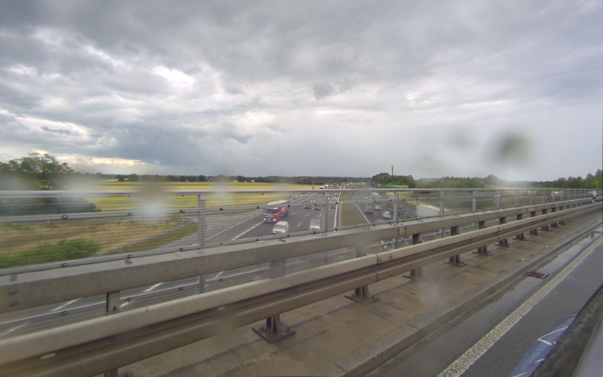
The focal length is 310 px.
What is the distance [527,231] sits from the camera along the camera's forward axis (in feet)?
26.1

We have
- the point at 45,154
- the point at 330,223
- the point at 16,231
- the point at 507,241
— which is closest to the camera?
the point at 330,223

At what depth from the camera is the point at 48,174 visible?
68.1m

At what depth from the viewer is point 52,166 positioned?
65402mm

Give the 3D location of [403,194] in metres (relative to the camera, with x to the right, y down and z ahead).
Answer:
(2.09, 0.18, 6.13)

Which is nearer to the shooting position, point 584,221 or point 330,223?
point 330,223

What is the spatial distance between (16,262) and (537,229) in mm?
37354

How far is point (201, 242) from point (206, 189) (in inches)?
1629

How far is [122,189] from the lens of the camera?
115 inches

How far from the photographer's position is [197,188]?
137 inches

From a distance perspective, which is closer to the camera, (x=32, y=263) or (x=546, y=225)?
(x=546, y=225)

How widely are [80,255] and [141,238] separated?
41.5 ft

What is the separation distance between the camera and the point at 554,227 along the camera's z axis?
9854mm

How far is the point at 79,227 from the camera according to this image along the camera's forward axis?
189 feet

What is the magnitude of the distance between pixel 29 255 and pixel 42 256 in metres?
0.99

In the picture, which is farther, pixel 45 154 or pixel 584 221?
pixel 45 154

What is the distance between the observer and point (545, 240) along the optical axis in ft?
25.5

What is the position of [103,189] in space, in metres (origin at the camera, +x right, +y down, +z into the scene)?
(-1.77, 0.04, 2.84)

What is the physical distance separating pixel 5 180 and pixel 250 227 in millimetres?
50140

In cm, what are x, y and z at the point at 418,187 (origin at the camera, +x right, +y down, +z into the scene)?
(254, 5, 653)

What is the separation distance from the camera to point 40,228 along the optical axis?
53.2 m

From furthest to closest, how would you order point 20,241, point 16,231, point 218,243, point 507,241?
1. point 16,231
2. point 20,241
3. point 218,243
4. point 507,241

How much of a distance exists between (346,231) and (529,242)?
4388 centimetres
